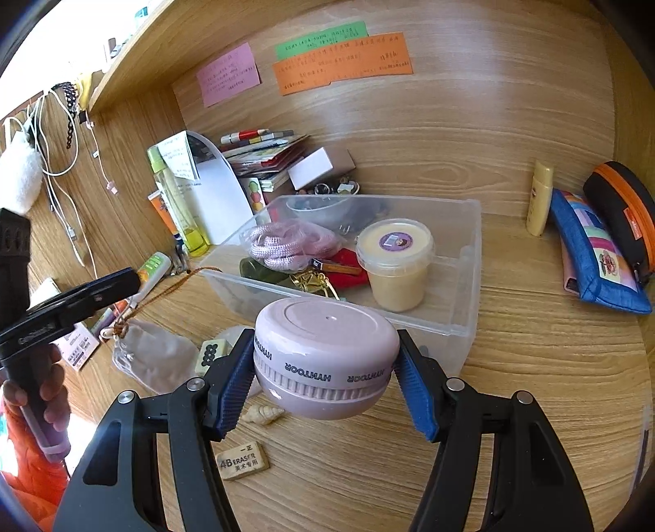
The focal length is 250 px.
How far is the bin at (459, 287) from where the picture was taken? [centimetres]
23.4 cm, roughly.

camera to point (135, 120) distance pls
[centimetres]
It's roughly 32.4 cm from the lens.

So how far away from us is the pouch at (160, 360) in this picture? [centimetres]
The depth is 17.8 cm.

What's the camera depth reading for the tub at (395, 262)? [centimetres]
Close to 18.8 cm.

